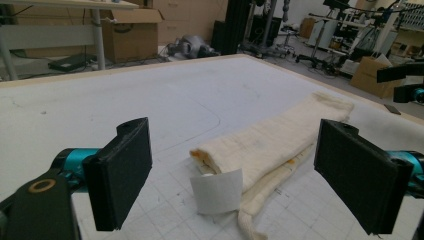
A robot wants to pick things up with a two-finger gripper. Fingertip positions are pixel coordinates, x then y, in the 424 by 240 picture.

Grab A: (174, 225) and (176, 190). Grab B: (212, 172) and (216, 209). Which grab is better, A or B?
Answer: B

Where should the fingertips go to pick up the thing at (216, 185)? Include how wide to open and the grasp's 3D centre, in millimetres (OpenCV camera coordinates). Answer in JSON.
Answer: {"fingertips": [[220, 169], [231, 208]], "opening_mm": 41, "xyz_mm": [11, 55, 177]}

